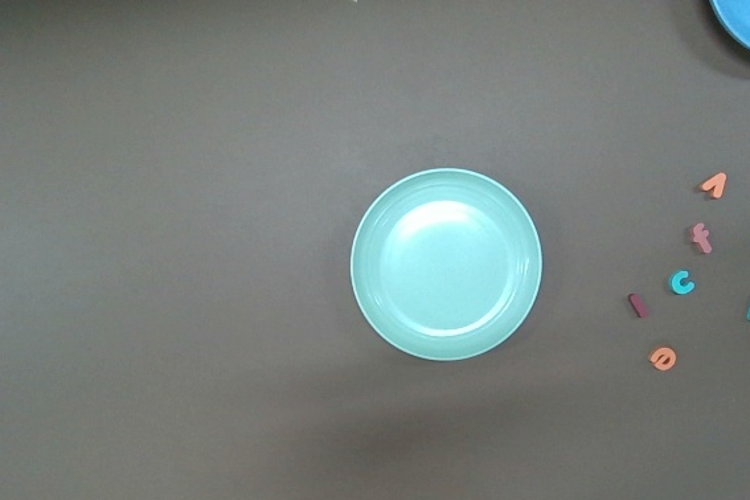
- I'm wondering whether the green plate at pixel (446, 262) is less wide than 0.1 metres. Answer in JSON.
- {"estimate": false}
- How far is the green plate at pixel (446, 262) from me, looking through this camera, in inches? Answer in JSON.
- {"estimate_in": 21.5}
